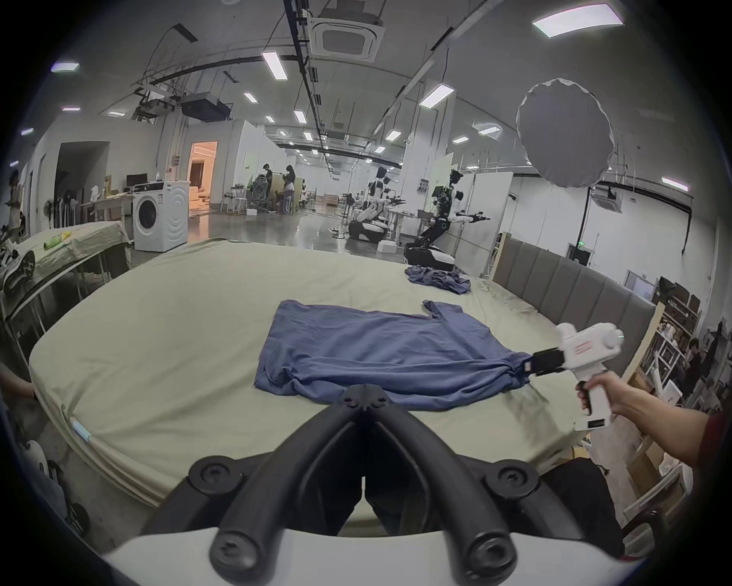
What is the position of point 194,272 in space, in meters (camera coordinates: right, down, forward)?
(-0.596, -0.074, 0.601)

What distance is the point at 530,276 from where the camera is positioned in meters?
1.08

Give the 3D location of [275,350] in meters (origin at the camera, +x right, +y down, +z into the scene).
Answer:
(-0.170, 0.107, 0.378)

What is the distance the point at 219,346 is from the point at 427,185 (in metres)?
6.64

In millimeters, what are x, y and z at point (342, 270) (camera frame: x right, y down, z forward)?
(-99, -99, 916)

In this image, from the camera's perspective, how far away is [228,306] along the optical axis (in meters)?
0.48

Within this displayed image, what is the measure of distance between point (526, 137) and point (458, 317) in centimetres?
162.9

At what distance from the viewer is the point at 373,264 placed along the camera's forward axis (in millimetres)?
1106

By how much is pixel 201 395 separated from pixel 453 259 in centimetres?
308.6

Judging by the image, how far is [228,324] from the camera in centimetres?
41.4

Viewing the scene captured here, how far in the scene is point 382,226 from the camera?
4526 millimetres

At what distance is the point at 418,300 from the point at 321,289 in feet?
1.14

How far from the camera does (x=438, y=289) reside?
0.96 metres

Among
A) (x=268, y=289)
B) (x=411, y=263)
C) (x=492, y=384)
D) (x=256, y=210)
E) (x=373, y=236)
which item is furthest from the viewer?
(x=256, y=210)

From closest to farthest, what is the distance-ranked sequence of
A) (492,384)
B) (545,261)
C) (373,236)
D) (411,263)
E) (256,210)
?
1. (492,384)
2. (545,261)
3. (411,263)
4. (373,236)
5. (256,210)

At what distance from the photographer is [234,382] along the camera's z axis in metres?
0.28

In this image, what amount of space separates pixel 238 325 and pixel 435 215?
9.895ft

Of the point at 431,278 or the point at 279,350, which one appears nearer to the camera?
the point at 279,350

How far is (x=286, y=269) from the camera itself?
2.612 ft

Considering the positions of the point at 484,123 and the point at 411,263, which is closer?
the point at 411,263

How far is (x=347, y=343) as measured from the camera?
1.478ft

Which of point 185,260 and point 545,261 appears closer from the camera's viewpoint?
point 185,260

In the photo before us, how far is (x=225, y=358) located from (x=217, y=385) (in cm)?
6.8
